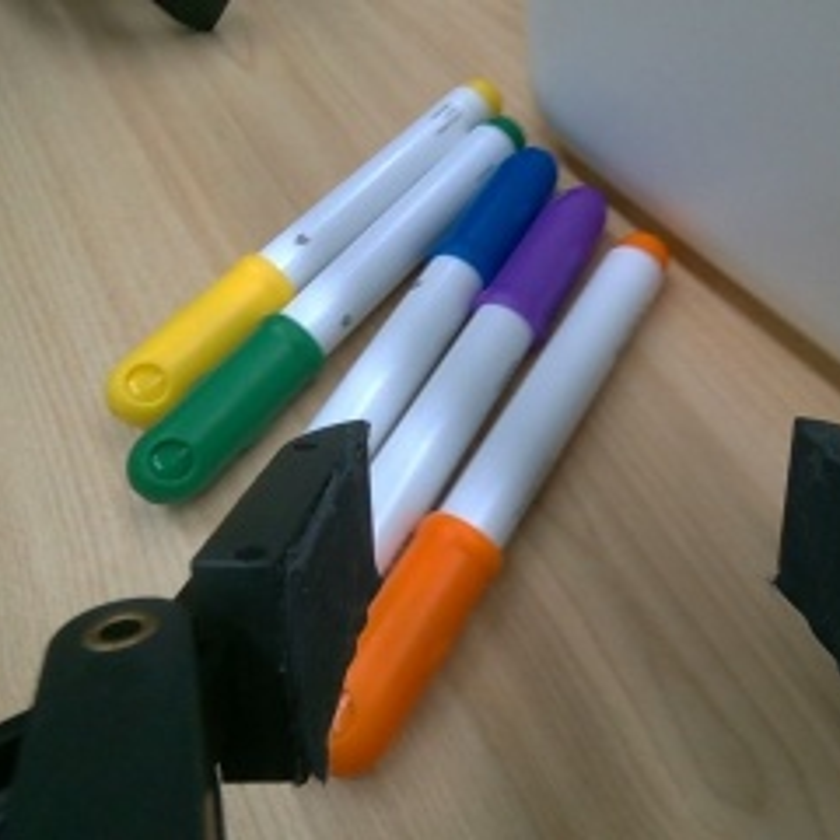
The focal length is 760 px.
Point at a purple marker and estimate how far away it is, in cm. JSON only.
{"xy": [418, 456], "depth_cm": 15.1}
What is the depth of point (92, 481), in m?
0.164
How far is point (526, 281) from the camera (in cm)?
17.3
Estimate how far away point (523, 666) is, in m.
0.143
